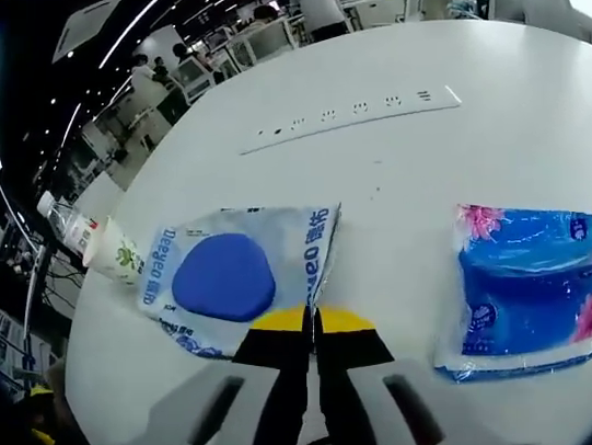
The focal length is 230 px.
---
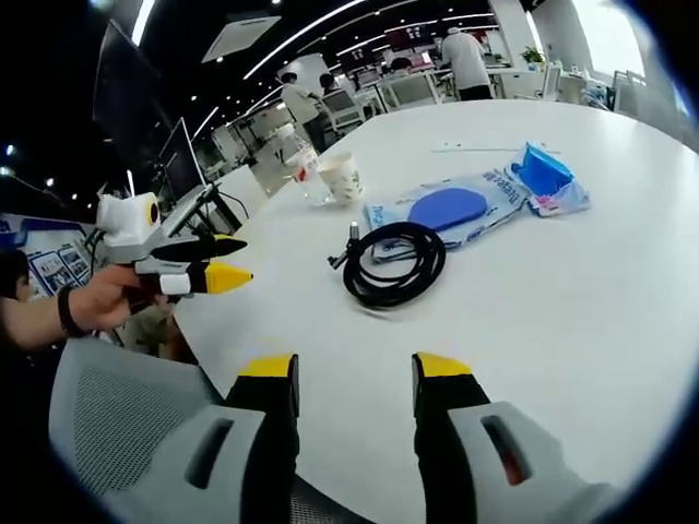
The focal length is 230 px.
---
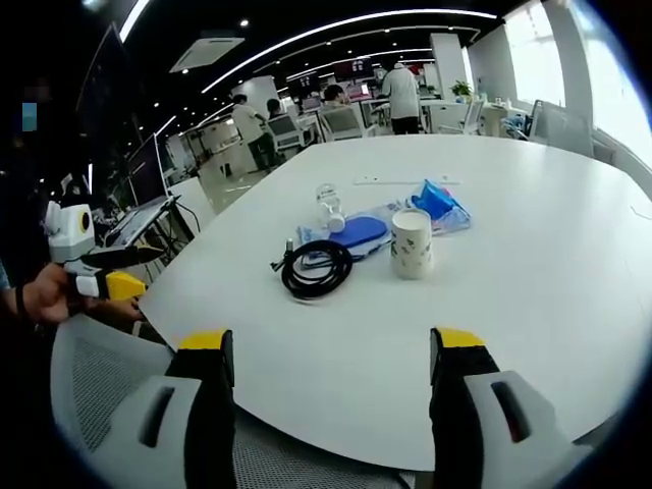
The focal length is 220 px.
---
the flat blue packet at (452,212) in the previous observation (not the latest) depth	0.27 m
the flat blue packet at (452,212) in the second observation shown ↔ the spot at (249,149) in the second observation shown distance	5.82 m
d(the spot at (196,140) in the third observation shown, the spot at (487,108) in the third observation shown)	6.18 m
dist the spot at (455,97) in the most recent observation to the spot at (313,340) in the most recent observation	3.69 m
